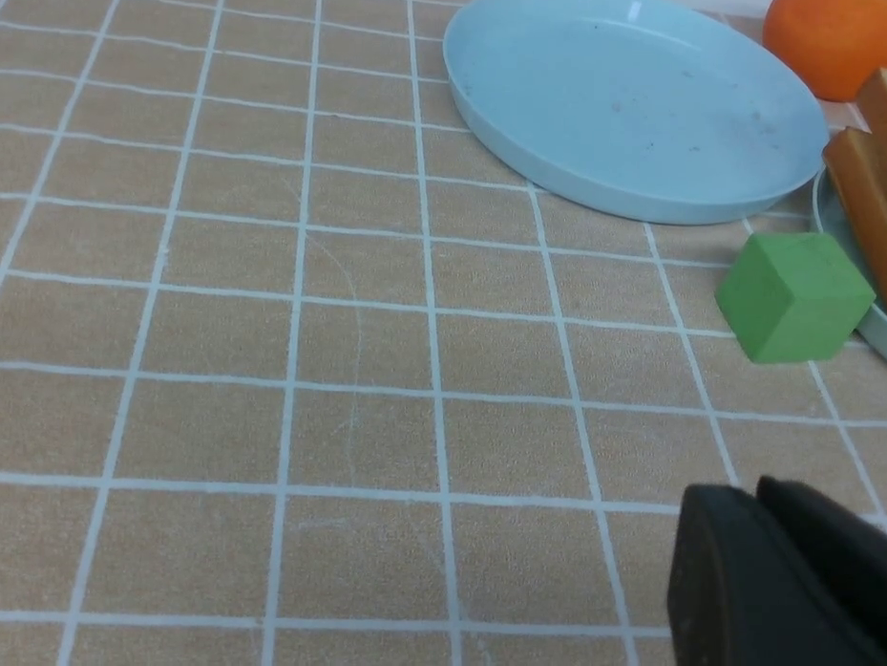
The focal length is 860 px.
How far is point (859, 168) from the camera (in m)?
0.354
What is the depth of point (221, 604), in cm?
21.6
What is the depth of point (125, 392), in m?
0.257
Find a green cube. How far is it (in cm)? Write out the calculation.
Position in the image: (792, 293)
Edges: (795, 233), (795, 361)
Apparent span = 361 - 233 = 128 px
Real span ~ 4.6 cm
Distance from the camera = focal length * real span / apparent span = 860 * 4.6 / 128 = 30.9 cm
